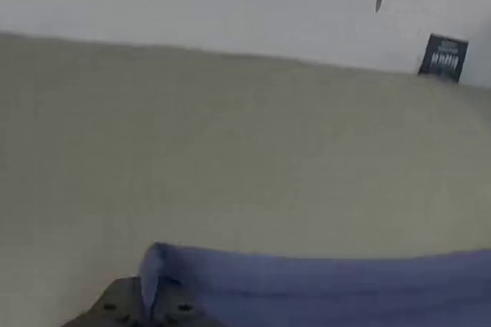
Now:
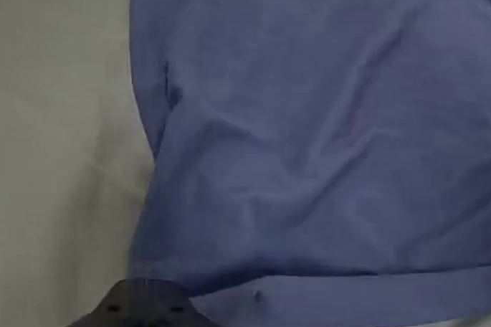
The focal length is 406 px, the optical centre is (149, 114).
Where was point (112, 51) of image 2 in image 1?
out of view
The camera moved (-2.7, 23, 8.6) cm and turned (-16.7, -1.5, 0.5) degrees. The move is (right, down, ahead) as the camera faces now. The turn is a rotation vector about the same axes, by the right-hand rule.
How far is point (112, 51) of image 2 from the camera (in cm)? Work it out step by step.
Match in image 1: out of view, so can't triangulate
Depth ≈ 28.3 cm
